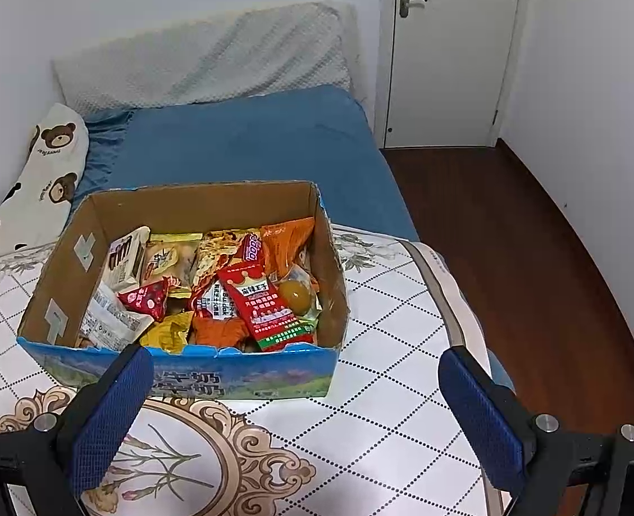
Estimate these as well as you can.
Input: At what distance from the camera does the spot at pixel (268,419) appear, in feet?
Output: approx. 1.1 ft
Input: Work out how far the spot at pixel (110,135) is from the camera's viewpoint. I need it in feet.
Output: approx. 4.4 ft
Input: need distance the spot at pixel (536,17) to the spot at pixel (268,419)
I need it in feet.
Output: approx. 7.2 ft
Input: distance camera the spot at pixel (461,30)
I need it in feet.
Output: approx. 4.8 ft
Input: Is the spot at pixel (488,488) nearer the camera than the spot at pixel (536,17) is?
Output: yes
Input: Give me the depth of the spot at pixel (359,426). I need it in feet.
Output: approx. 1.1 ft
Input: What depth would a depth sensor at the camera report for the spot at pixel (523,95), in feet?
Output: approx. 5.5 ft
